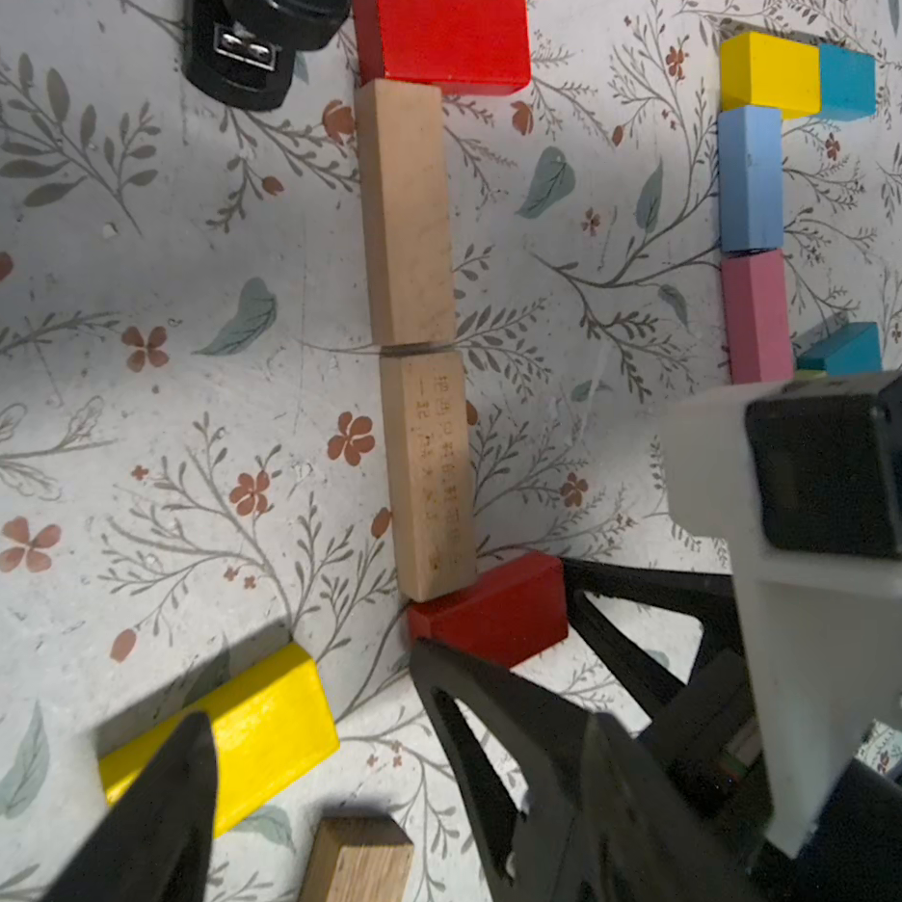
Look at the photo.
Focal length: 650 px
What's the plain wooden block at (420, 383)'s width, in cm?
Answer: 2.7 cm
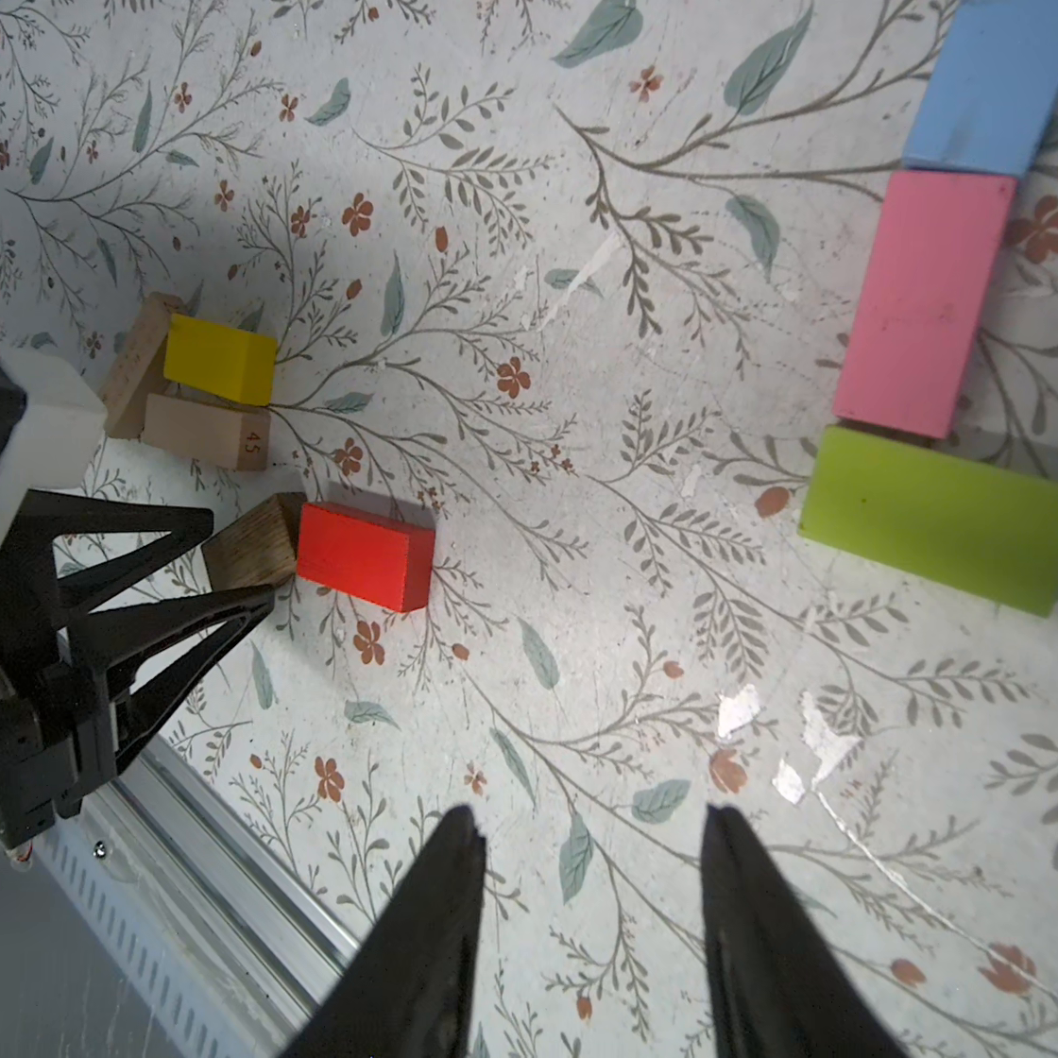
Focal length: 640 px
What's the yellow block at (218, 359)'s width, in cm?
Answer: 2.9 cm
